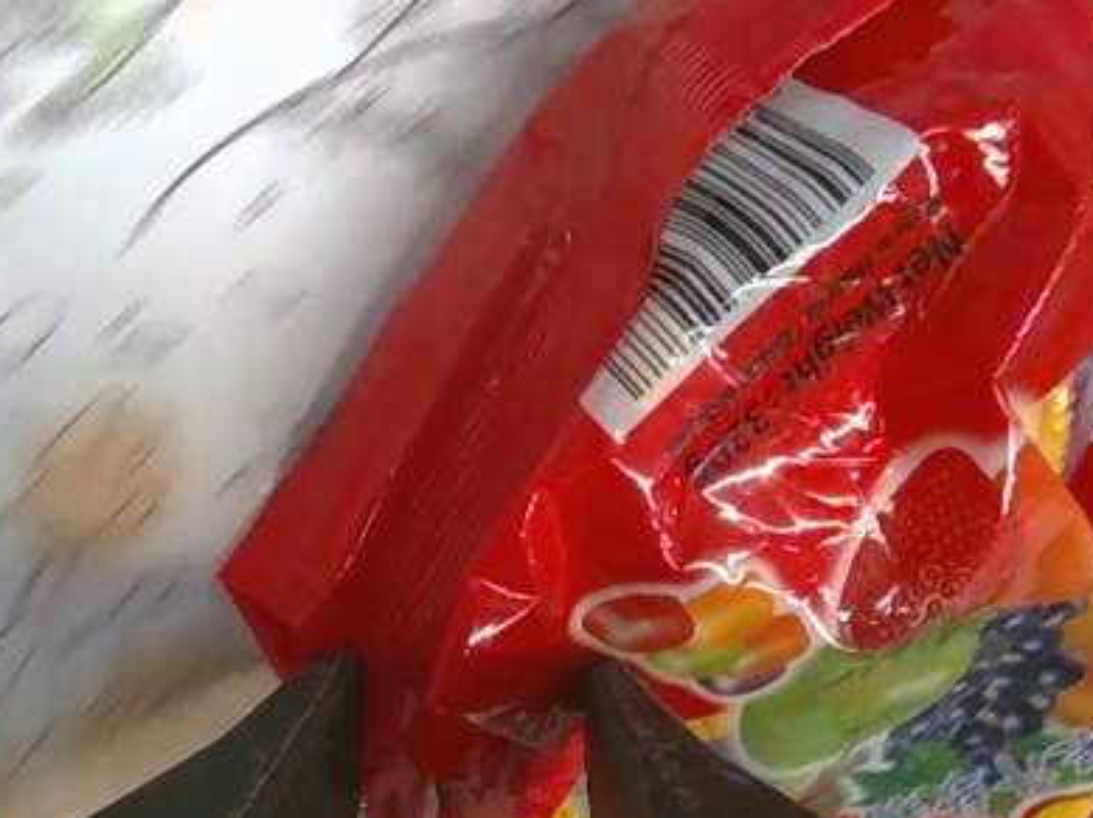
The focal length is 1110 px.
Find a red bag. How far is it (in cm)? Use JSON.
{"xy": [774, 487], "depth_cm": 13.0}
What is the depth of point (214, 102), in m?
0.128
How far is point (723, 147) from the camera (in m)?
0.126
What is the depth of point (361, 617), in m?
0.139
